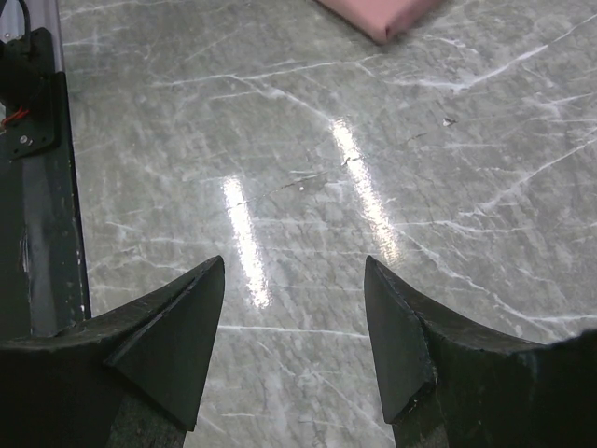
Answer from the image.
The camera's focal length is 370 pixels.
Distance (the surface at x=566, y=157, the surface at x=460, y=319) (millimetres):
327
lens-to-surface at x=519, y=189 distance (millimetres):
332
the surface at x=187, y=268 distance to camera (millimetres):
377
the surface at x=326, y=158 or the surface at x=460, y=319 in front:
surface at x=460, y=319
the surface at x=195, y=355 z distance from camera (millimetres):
111
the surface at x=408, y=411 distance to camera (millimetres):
85
